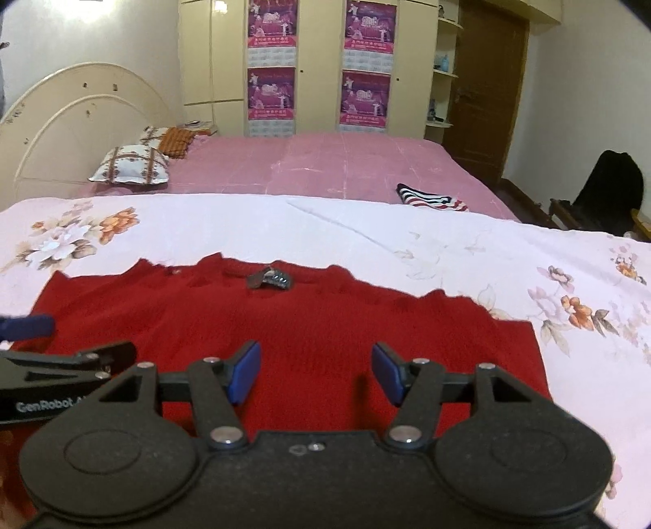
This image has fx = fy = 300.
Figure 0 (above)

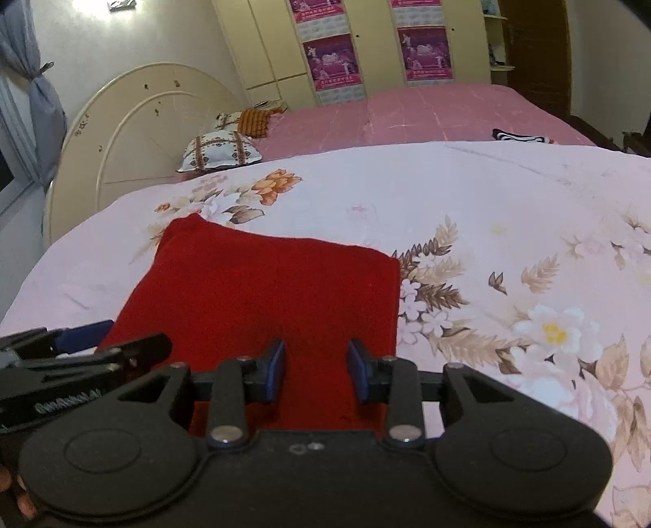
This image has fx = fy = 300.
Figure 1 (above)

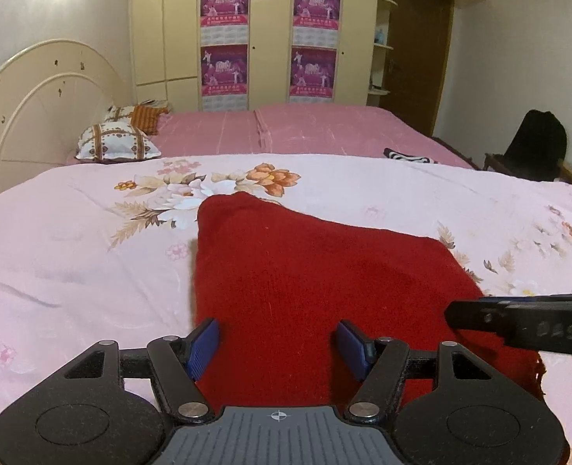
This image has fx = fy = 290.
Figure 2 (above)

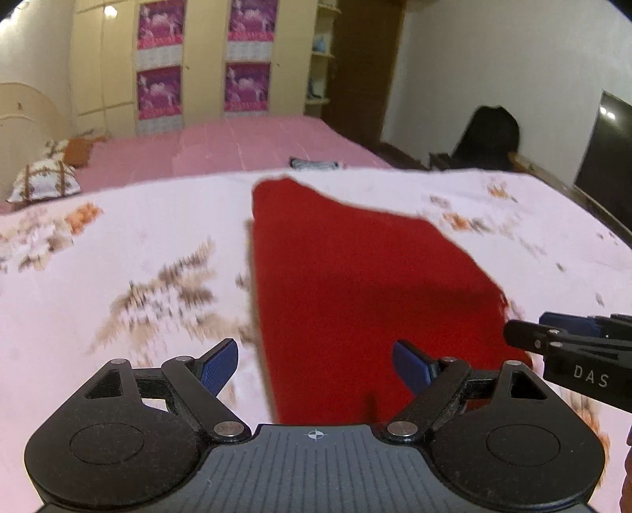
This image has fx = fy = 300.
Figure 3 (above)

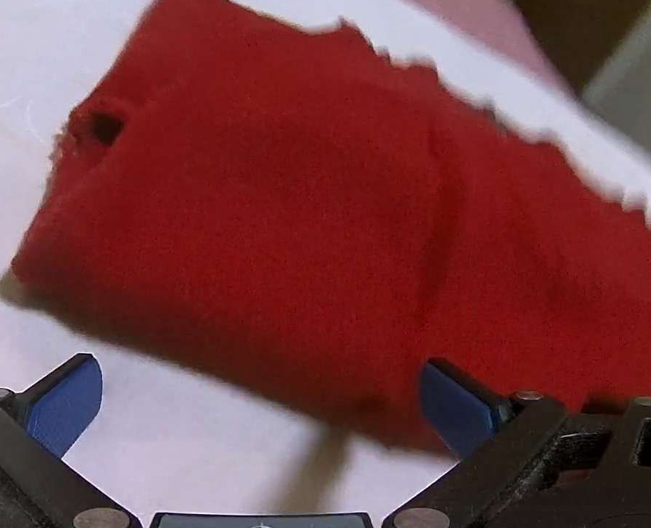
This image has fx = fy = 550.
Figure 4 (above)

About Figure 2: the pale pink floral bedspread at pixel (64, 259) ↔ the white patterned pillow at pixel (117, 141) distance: 103 cm
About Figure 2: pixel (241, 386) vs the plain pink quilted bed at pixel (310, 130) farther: the plain pink quilted bed at pixel (310, 130)
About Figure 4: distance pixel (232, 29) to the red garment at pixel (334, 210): 13 cm
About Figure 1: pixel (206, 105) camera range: 164 cm
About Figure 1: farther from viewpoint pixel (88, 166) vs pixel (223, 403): pixel (88, 166)
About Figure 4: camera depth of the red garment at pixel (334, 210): 20 cm
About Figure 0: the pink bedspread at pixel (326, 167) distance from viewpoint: 119 cm
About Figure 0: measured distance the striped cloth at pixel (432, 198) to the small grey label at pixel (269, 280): 88 cm
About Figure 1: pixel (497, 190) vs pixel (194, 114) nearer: pixel (497, 190)
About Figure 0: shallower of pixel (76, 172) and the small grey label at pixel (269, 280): the small grey label at pixel (269, 280)
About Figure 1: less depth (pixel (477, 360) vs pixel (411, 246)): pixel (477, 360)
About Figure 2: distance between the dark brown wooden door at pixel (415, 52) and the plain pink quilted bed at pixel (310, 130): 237 cm
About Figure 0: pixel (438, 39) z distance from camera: 198 cm
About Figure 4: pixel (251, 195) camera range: 18 cm
